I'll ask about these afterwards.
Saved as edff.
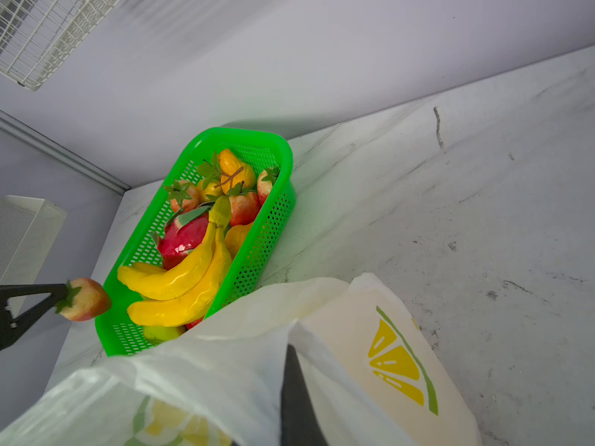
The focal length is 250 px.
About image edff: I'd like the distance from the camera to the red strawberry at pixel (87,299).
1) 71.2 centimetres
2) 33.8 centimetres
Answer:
2)
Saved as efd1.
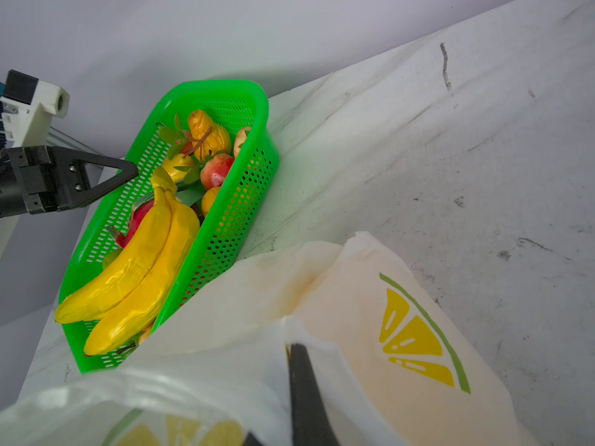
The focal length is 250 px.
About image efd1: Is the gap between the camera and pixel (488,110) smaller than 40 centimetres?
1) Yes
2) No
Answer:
1)
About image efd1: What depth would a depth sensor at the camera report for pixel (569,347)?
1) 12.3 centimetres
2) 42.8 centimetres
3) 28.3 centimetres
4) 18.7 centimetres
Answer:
4)
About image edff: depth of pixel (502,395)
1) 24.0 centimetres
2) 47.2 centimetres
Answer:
1)
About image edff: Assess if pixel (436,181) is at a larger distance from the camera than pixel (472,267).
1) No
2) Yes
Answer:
2)
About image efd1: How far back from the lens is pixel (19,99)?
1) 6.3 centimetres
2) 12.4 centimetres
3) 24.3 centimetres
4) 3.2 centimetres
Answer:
3)
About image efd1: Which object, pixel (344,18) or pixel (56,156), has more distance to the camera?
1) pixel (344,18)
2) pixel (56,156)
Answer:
1)
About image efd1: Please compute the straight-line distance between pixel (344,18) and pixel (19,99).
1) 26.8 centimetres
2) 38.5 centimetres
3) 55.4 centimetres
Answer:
2)
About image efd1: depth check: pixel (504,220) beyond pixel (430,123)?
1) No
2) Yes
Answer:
1)
